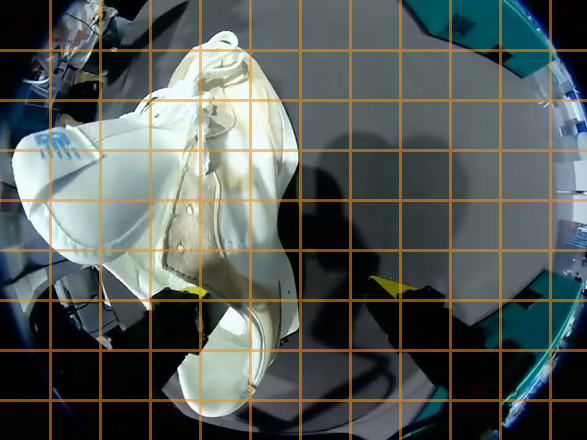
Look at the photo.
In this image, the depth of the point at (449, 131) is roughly 14 centimetres.
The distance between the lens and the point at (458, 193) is 14 centimetres.
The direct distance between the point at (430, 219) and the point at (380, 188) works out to 6 centimetres.
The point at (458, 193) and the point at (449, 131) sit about 6 centimetres from each other.
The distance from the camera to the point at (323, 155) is 16 centimetres.
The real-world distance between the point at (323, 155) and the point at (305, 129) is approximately 3 centimetres.
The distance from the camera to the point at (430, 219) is 15 centimetres.
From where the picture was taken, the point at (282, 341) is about 17 centimetres away.
